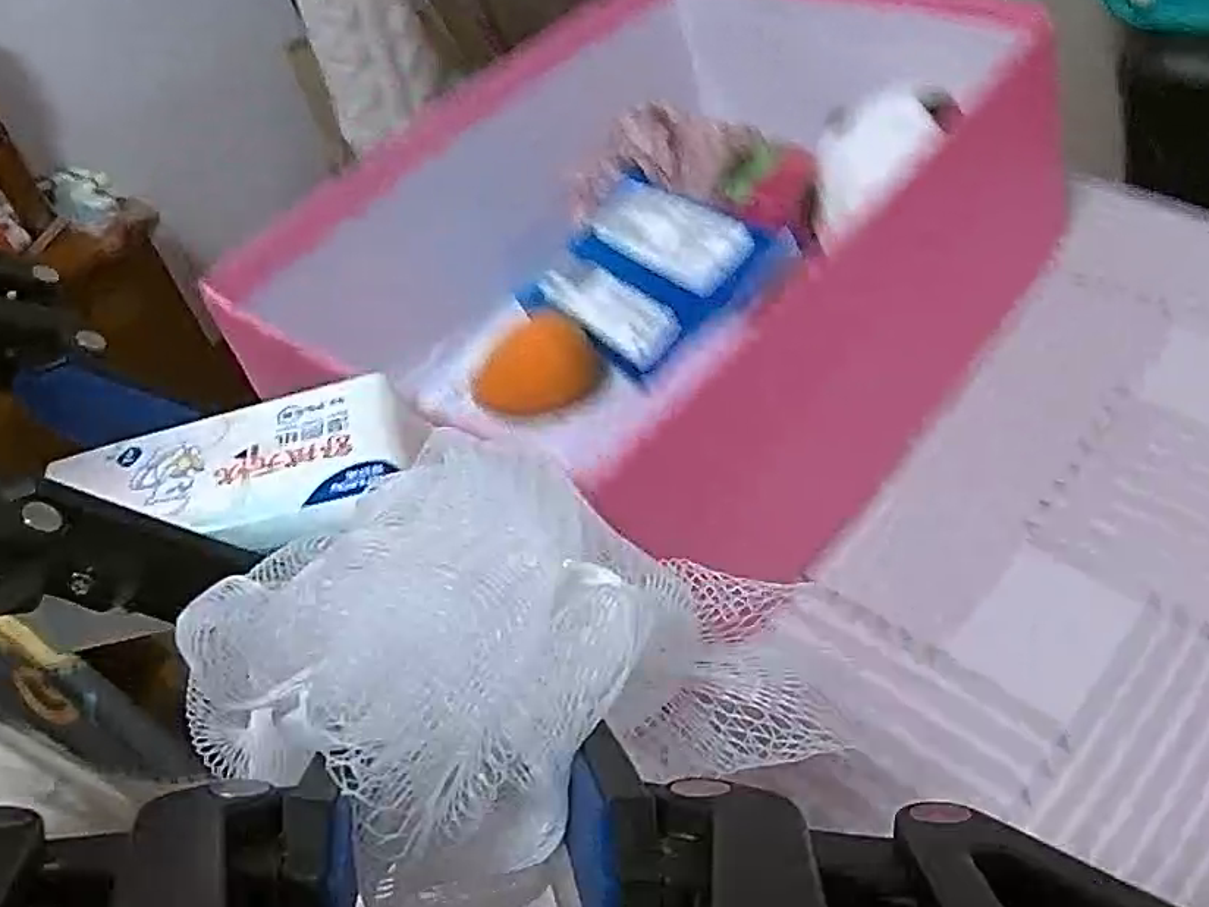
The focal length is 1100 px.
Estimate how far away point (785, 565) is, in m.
0.338
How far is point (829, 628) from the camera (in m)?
0.334
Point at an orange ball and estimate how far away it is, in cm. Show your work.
Position in the image: (540, 366)
Opposite edges: (481, 406), (586, 336)
Span in the image = √((586 − 481)² + (406 − 336)²) = 126 px
True span ≈ 5.1 cm
Depth = focal length × true span / span in the image = 1100 × 5.1 / 126 = 44.5 cm
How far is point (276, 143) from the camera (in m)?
1.635
